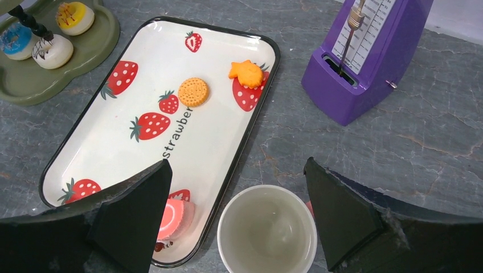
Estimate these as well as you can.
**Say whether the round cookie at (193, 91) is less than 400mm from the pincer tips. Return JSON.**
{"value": true}

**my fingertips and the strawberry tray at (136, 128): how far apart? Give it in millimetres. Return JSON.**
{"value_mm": 278}

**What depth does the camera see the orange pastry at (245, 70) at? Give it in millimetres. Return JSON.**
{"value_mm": 363}

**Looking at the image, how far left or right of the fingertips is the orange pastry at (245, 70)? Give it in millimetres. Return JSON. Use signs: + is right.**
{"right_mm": 9}

